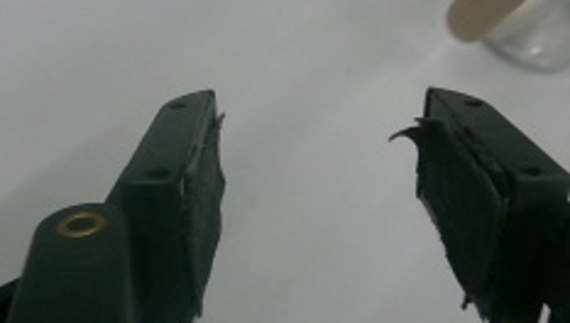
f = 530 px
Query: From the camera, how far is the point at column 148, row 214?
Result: 76 mm
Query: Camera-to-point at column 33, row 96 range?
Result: 173 mm
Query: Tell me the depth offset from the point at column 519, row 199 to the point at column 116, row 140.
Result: 101 mm
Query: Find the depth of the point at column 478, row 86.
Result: 224 mm
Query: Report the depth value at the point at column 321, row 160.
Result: 193 mm
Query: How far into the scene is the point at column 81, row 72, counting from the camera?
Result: 181 mm
